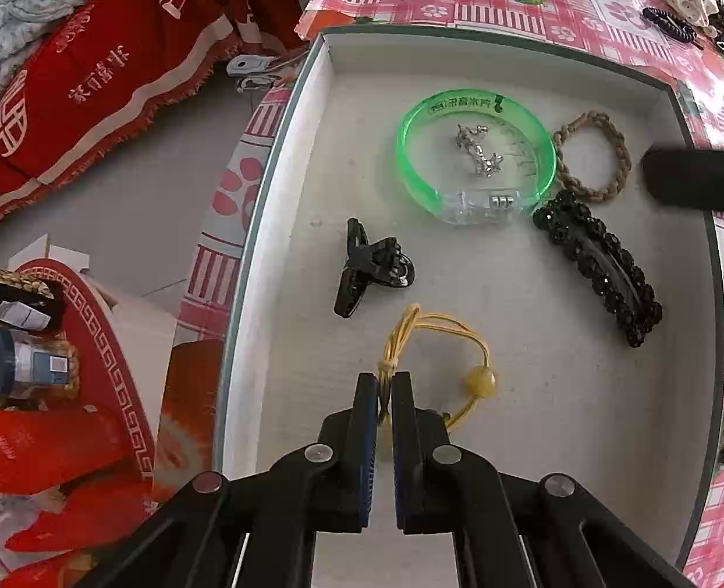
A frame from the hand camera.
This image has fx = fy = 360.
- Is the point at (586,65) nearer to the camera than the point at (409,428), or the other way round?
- the point at (409,428)
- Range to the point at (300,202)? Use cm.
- 17.0 centimeters
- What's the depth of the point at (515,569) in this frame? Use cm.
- 4.2 centimeters
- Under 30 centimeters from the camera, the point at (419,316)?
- yes
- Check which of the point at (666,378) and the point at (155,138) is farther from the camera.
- the point at (155,138)
